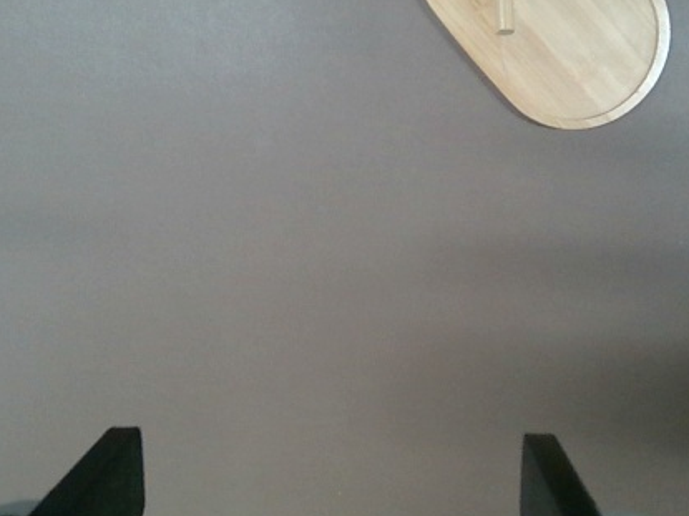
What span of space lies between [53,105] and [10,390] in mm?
271

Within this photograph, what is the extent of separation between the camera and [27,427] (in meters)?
0.624

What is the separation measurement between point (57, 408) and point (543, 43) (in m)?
0.536

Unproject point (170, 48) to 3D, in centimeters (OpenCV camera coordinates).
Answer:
(-13.9, -16.7, 51.0)

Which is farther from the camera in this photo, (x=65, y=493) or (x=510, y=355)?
(x=510, y=355)

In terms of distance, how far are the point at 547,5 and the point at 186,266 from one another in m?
0.362

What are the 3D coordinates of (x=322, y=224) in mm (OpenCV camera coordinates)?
(-18, -28, 542)

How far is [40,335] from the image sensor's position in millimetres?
594

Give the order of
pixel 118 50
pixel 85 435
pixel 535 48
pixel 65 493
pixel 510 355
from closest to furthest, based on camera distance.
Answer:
pixel 65 493
pixel 535 48
pixel 118 50
pixel 510 355
pixel 85 435

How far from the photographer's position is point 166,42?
50.9 centimetres

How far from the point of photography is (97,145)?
0.538m

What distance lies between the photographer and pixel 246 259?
0.556 m

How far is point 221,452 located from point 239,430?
30mm

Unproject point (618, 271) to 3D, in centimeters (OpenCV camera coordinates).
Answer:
(23.0, 1.1, 53.2)

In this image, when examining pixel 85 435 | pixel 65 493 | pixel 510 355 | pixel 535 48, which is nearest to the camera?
pixel 65 493

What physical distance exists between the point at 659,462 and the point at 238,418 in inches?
15.23

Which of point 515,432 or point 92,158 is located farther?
point 515,432

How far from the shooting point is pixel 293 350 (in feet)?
1.895

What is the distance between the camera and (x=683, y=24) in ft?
1.549

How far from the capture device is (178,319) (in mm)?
578

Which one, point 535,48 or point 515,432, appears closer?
point 535,48

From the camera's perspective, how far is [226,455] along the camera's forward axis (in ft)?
2.017

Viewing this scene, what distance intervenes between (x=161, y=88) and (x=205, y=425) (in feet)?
0.999
